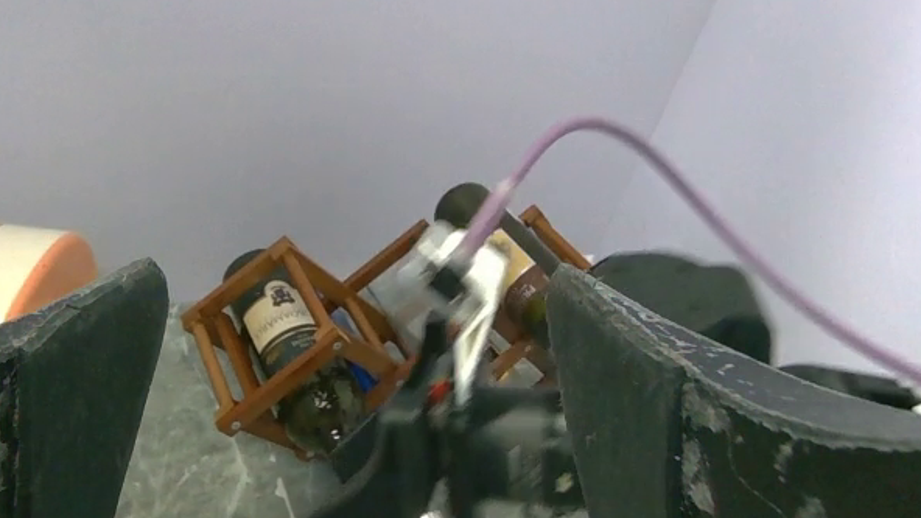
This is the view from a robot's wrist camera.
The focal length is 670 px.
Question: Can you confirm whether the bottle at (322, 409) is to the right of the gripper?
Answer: nope

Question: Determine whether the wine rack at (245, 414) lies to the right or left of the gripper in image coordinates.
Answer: left

